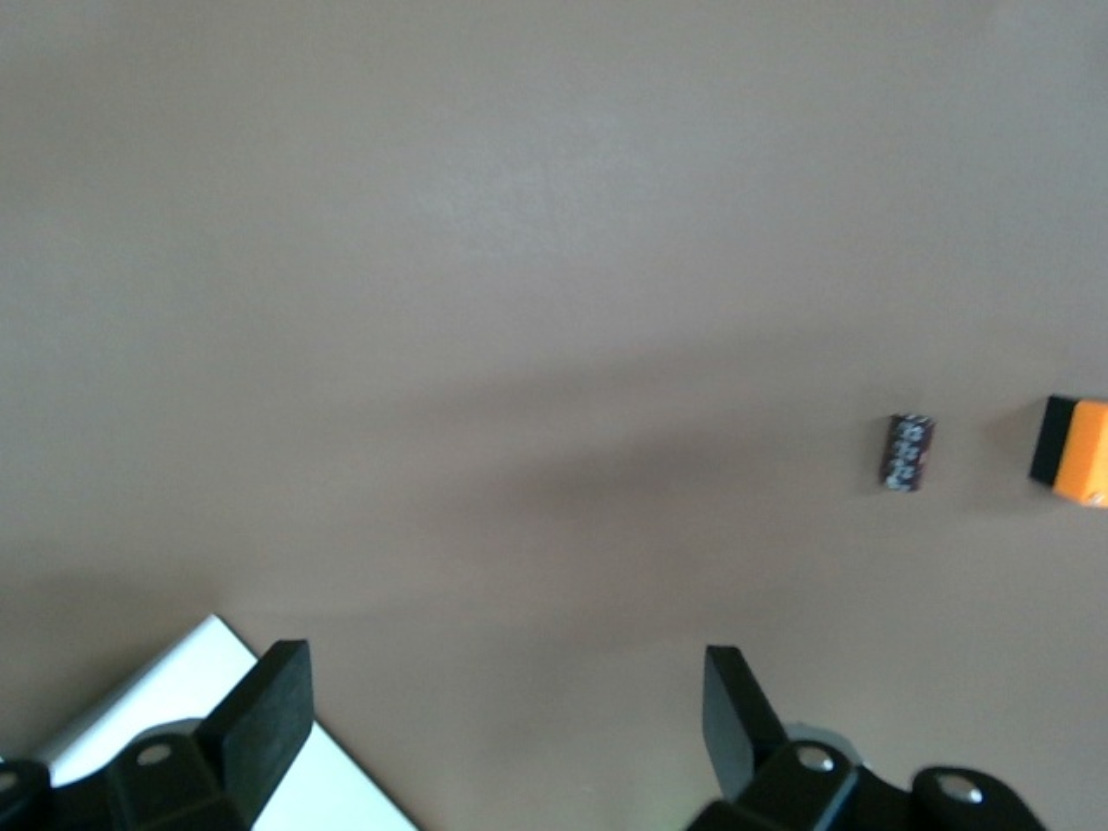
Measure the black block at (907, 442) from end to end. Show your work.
True size ≈ 6.5 cm
Edges: (897, 491), (913, 415)
Size in pixels = √((913 - 897)² + (491 - 415)²) = 78 px
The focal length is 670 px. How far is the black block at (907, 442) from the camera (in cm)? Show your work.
Distance from the camera = focal length × true size / size in pixels = 670 × 6.5 / 78 = 55.8 cm
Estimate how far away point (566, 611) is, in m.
0.61
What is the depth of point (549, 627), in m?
0.61
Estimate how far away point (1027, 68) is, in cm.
50.8
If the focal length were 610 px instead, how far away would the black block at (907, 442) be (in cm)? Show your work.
Distance from the camera = focal length × true size / size in pixels = 610 × 6.5 / 78 = 50.8 cm
